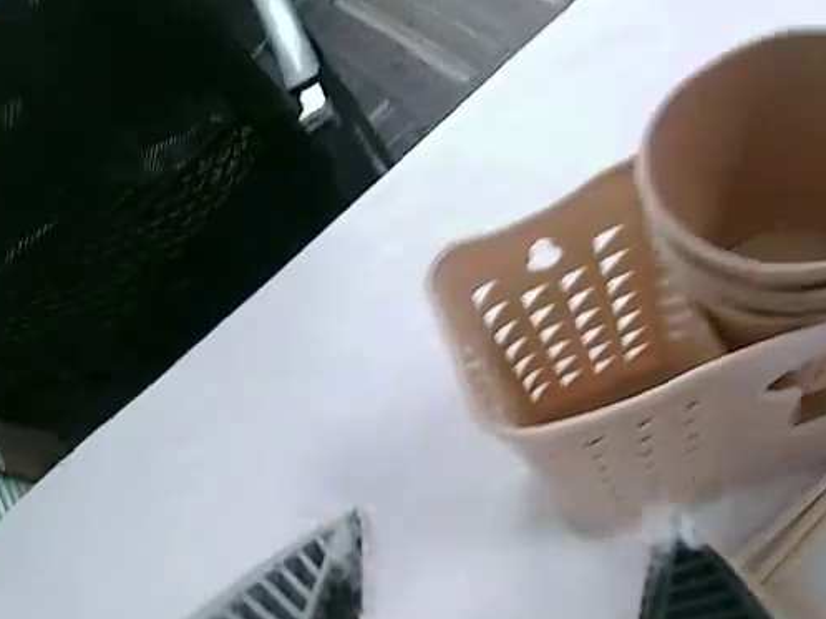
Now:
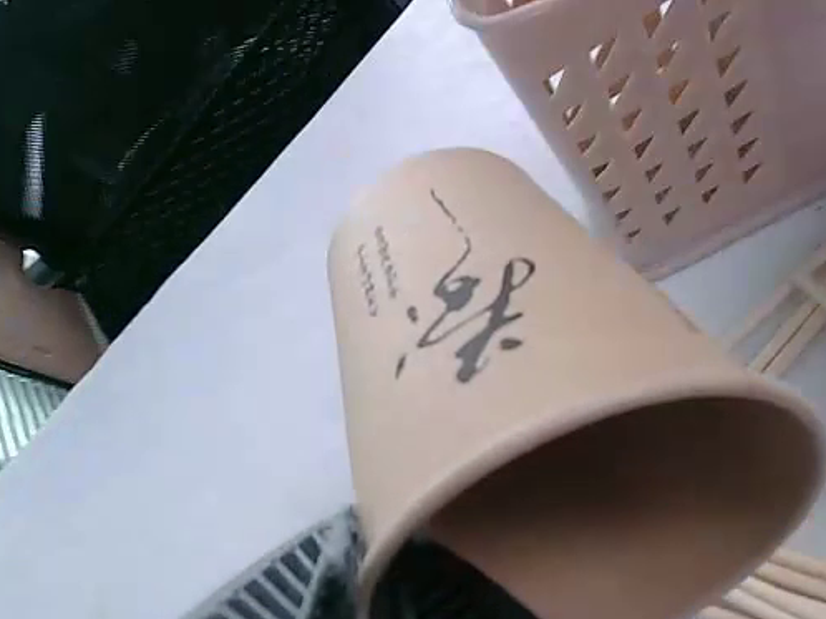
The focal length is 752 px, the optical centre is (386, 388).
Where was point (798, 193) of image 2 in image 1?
[734, 484]
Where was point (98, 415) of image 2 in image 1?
[14, 607]
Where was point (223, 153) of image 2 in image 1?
[135, 262]
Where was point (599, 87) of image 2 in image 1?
[589, 434]
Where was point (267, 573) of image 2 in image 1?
on the gripper
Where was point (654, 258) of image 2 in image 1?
[606, 526]
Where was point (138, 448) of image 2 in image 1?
out of view
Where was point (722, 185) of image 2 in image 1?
[673, 481]
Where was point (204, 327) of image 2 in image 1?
[142, 523]
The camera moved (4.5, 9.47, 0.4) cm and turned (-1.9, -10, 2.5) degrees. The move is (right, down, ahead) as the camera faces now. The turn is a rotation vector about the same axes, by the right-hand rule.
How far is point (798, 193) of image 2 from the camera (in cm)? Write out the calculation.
Same point in image 1: (734, 484)
Lens distortion: small
With the camera's turn undone = (734, 484) rotated by (1.9, 10, -2.5) degrees = (911, 448)
Disparity in y = 448 - 193 = 255 px
Pixels from centre = 448 - 388 = 60 px
Depth = (focal length * move down - pixels from centre * move ahead) / disparity = (752 * 9.47 - 60 * 0.4) / 255 = (7121.44 - 24) / 255 = 7097.44 / 255 = 27.8 cm
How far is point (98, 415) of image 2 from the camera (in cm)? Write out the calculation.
Same point in image 1: (14, 607)
Lens distortion: small
With the camera's turn undone = (14, 607) rotated by (1.9, 10, -2.5) degrees = (177, 579)
Disparity in y = 579 - 415 = 164 px
Pixels from centre = 579 - 388 = 191 px
Depth = (focal length * move down - pixels from centre * move ahead) / disparity = (752 * 9.47 - 191 * 0.4) / 164 = (7121.44 - 76.4) / 164 = 7045.04 / 164 = 43.0 cm
